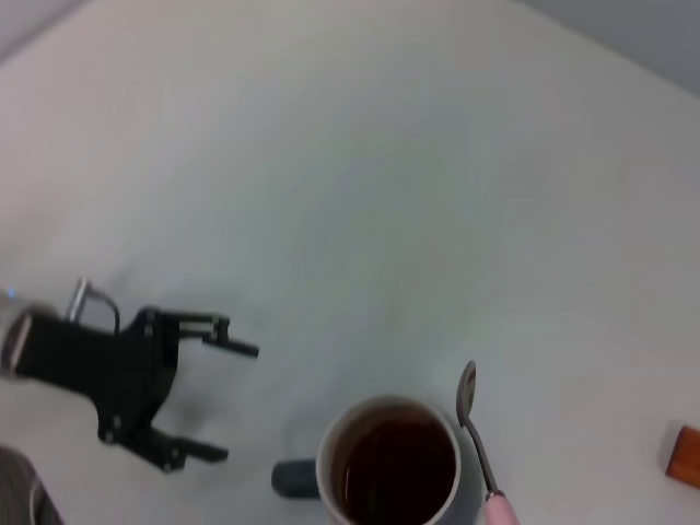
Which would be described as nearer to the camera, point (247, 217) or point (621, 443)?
point (621, 443)

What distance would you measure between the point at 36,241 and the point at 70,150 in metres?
0.101

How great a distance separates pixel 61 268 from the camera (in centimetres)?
57.7

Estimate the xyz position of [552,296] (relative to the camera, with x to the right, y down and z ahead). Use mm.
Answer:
(137, 23, 466)

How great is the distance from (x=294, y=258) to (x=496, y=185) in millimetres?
169

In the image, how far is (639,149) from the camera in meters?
0.507

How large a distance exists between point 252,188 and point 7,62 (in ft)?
1.204

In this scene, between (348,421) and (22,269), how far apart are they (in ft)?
1.186

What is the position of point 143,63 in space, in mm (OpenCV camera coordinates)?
(-217, -204, 679)

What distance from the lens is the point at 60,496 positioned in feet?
1.570

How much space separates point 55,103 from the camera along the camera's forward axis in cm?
68.1

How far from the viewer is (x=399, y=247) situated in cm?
51.1

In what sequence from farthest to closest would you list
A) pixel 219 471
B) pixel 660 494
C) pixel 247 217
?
pixel 247 217, pixel 219 471, pixel 660 494

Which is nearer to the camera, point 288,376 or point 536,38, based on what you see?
point 288,376

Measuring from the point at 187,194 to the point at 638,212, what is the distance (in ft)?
1.207

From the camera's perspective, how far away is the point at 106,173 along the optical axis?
619mm

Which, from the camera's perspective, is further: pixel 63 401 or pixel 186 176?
pixel 186 176

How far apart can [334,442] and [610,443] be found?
0.570 ft

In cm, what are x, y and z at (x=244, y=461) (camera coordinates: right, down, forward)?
(-7.8, 13.6, 46.0)

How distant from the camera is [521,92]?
1.826 ft

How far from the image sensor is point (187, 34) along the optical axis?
686 mm

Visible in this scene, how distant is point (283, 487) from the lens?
417mm

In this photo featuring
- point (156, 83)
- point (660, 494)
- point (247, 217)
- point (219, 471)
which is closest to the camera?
point (660, 494)
